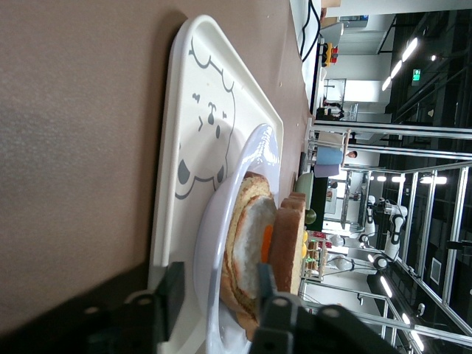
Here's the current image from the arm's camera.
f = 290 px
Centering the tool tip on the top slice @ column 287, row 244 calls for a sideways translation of 4.6 centimetres right.
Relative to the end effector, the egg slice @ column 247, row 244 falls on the right.
